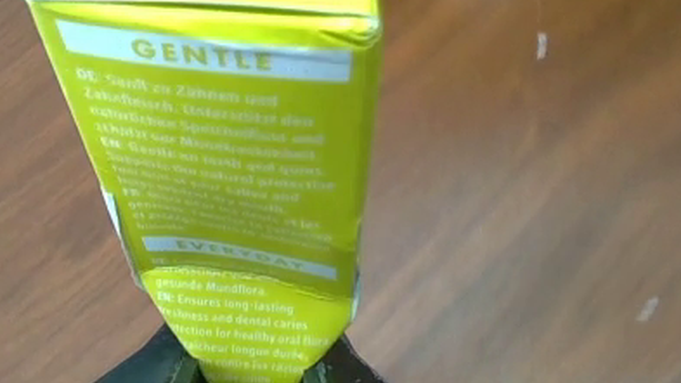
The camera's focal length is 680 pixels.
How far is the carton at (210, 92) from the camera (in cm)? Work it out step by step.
True size ≈ 3.0 cm
Opposite edges: (64, 92), (376, 92)
Apparent size = 376 − 64 = 312 px
Distance from the camera = focal length × true size / apparent size = 680 × 3.0 / 312 = 6.5 cm
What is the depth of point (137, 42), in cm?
6.0
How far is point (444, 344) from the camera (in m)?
0.299
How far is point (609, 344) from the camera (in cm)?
28.9
